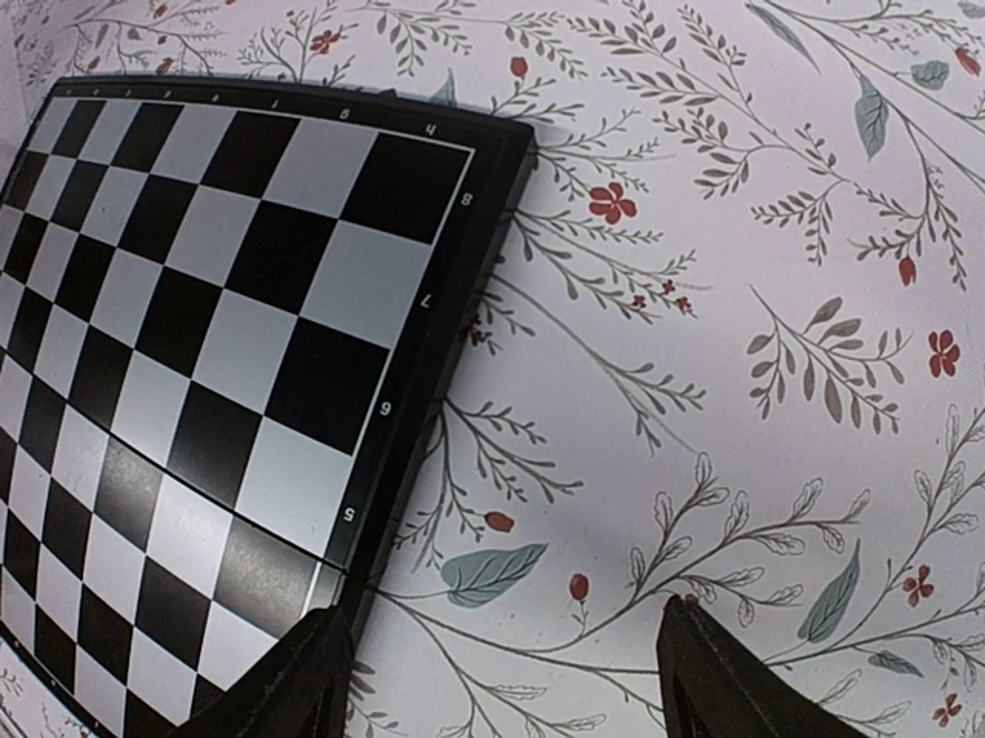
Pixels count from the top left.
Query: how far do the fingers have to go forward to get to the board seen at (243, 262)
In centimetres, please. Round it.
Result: 9 centimetres.
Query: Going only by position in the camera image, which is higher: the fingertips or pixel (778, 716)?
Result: The fingertips.
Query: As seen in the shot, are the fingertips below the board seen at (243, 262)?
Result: Yes.
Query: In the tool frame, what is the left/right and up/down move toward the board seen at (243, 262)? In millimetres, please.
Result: 81 millimetres left / 52 millimetres up.
